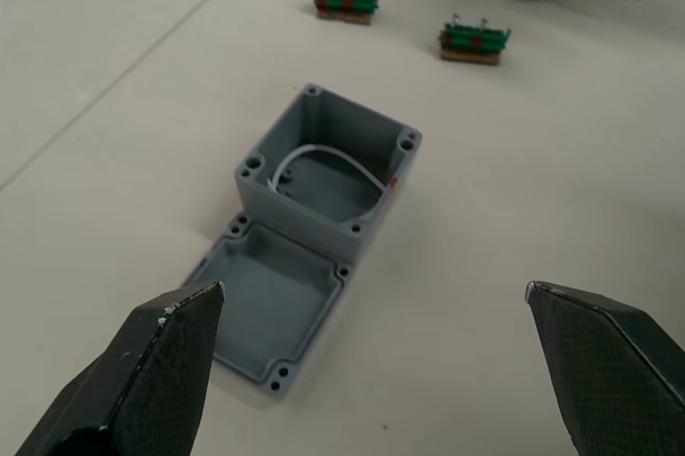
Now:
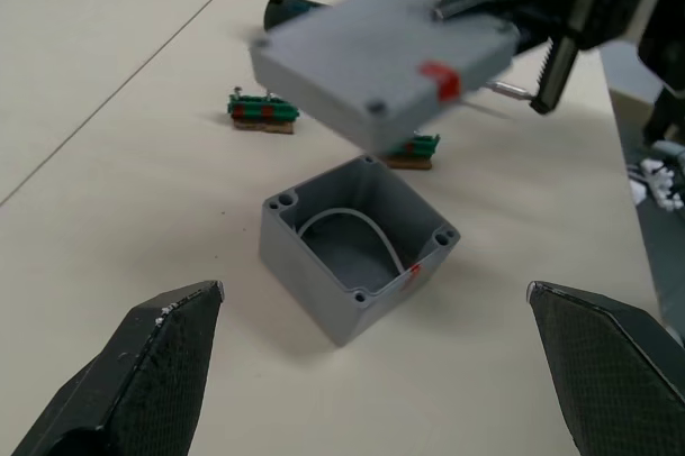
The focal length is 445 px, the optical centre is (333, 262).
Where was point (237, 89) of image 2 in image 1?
out of view
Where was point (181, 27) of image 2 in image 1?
out of view
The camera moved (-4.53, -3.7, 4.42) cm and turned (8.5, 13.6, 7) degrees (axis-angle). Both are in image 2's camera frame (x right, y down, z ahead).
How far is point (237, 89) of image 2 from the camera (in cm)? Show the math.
Same point in image 1: out of view, so can't triangulate
Depth: about 29.9 cm
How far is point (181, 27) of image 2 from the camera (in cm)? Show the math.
Same point in image 1: out of view, so can't triangulate
Depth: about 36.8 cm
